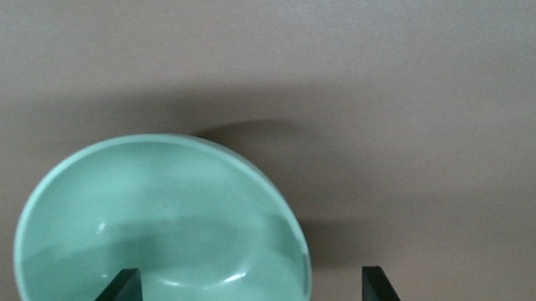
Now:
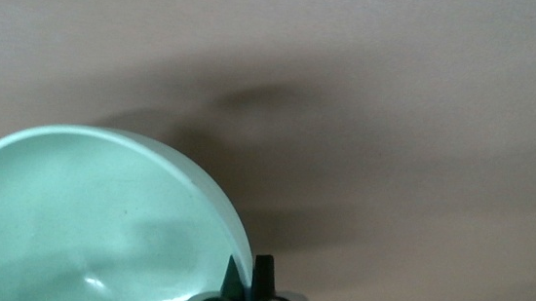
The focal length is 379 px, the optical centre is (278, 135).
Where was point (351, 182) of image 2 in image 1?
[351, 219]
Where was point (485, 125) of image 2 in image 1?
[485, 171]
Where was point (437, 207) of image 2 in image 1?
[433, 250]
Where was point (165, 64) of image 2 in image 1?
[175, 86]
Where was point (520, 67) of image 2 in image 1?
[520, 118]
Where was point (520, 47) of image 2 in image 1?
[521, 99]
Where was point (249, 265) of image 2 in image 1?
on the gripper
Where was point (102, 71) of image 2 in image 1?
[110, 88]
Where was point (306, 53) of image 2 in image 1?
[318, 87]
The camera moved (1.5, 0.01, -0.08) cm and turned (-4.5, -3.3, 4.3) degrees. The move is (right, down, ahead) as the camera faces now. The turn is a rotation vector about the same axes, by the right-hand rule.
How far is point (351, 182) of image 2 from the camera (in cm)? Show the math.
Match in image 1: (351, 219)
Lens distortion: small
Without the rotation = (351, 219) rotated by (4.5, 3.3, -4.3) degrees = (378, 183)
Disparity in x = 378 - 351 = 27 px
Pixels from centre = 378 - 278 = 100 px
Depth = (focal length · move right - pixels from centre · move ahead) / disparity = (379 · 1.5 - 100 · (-0.08)) / 27 = (568.5 - (-8)) / 27 = 576.5 / 27 = 21.4 cm
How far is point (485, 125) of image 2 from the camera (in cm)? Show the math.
Match in image 1: (485, 171)
Lens distortion: small
Without the rotation = (485, 171) rotated by (4.5, 3.3, -4.3) degrees = (515, 125)
Disparity in x = 515 - 485 = 30 px
Pixels from centre = 515 - 278 = 237 px
Depth = (focal length · move right - pixels from centre · move ahead) / disparity = (379 · 1.5 - 237 · (-0.08)) / 30 = (568.5 - (-18.96)) / 30 = 587.46 / 30 = 19.6 cm
